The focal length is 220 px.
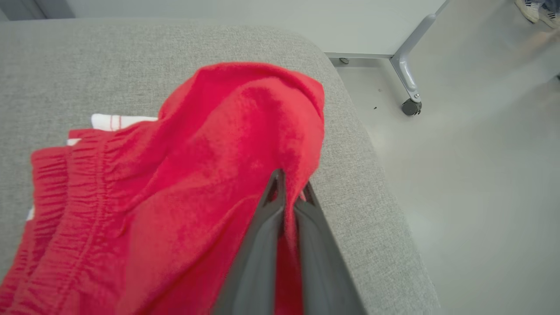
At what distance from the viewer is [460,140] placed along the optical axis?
0.798 metres

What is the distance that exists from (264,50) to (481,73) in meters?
1.343

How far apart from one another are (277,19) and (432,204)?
672mm

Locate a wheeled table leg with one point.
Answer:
(407, 83)

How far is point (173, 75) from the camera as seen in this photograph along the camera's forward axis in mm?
164

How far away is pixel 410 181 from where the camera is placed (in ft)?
2.089

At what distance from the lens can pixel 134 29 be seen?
0.172 meters

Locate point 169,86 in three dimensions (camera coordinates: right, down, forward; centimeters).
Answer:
(-8.1, -5.2, 15.9)

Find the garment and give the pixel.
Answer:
[210, 166]

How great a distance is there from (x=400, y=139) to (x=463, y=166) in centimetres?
24.3

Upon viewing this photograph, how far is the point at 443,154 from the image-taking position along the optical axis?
28.80 inches

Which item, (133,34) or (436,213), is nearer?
(133,34)

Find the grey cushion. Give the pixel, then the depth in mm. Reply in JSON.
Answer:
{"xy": [131, 57], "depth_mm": 159}

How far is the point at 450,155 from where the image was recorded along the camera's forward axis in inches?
29.06

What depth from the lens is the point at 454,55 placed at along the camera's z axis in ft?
3.368

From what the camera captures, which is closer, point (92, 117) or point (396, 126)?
point (92, 117)

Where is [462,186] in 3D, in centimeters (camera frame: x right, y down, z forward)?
(59.8, 9.6, 67.9)

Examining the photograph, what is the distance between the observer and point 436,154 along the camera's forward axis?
0.723m

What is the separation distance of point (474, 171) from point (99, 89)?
3.199 ft

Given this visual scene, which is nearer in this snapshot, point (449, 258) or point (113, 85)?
point (113, 85)
